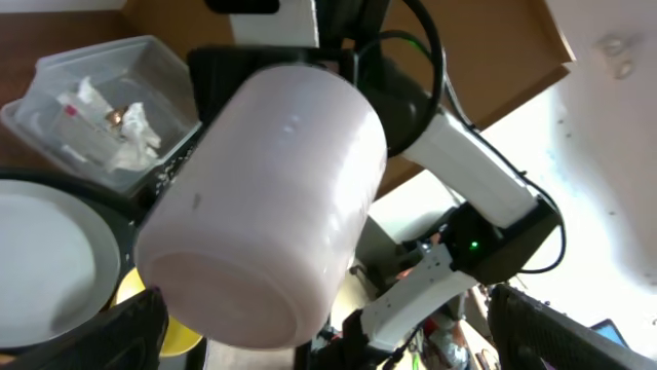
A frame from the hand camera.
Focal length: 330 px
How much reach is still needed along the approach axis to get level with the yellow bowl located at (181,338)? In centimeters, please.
22.0 cm
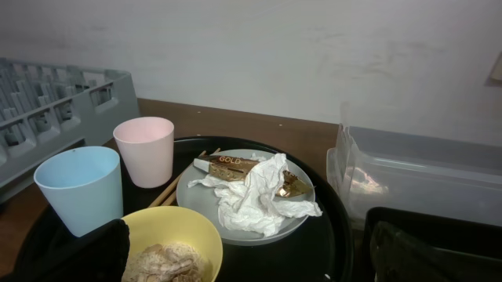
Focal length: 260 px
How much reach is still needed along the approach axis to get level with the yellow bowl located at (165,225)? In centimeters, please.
13.3 cm
